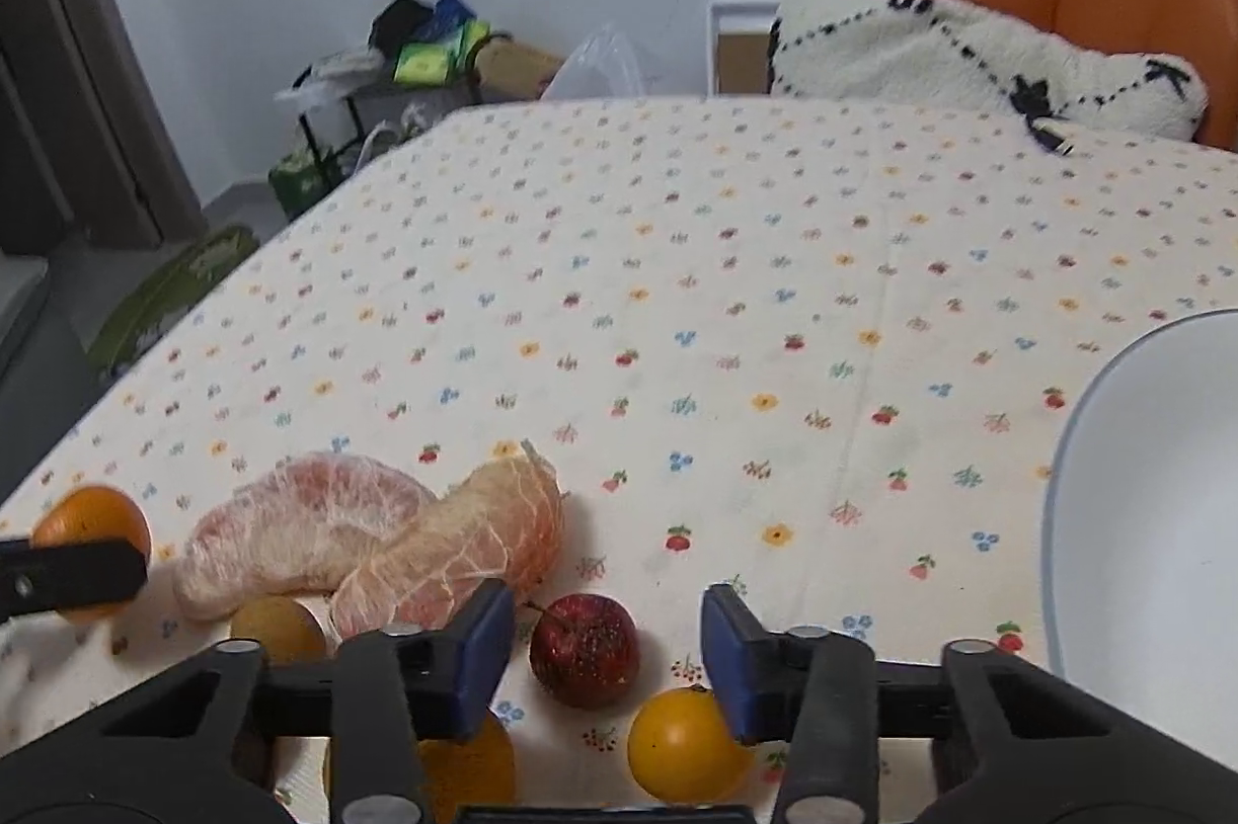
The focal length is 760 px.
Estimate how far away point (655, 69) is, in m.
1.50
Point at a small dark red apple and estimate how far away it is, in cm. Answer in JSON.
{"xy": [586, 645], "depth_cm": 15.8}
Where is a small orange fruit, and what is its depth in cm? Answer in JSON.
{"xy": [682, 750], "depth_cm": 13.4}
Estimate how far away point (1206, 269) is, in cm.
23.6
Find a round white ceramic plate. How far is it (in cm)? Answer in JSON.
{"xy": [1217, 572], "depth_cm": 14.3}
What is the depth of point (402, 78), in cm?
164.9
